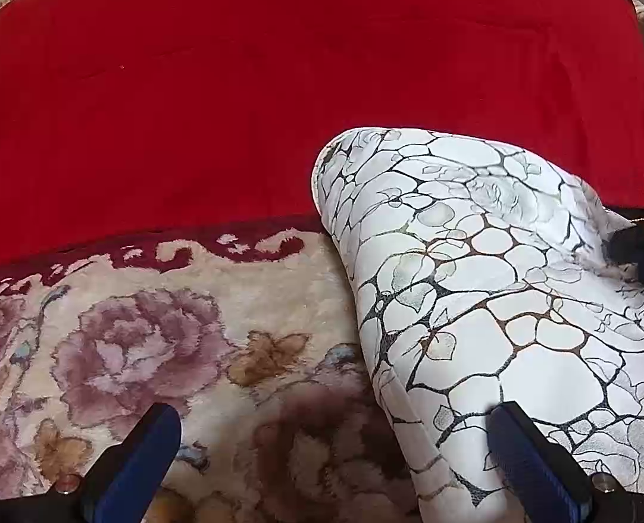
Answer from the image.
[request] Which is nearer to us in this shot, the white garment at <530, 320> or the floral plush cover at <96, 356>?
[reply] the white garment
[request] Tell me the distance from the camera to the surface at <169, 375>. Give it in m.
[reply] ~0.208 metres
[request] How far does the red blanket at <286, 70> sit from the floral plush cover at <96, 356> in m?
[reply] ~0.354 metres
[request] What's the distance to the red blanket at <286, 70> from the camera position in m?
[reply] ~0.386 metres
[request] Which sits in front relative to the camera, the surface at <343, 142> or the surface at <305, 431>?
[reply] the surface at <305, 431>
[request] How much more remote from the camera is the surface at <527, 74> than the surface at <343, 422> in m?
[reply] ~0.200 metres
